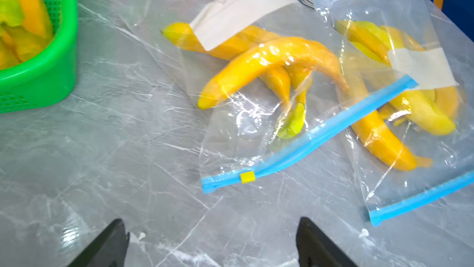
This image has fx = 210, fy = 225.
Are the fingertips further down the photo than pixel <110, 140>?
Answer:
Yes.
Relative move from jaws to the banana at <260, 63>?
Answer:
60 mm right, 15 mm up and 199 mm forward, gripper frame.
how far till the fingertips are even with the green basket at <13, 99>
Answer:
I'd say 137 mm.
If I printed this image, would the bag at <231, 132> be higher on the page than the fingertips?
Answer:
Yes.
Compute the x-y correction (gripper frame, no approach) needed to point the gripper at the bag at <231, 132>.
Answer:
To center the bag at <231, 132> on the tool axis, the gripper moves 24 mm right and 63 mm down.
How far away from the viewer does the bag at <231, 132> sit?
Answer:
276 mm.
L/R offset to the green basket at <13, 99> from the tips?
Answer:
My estimate is 205 mm left.
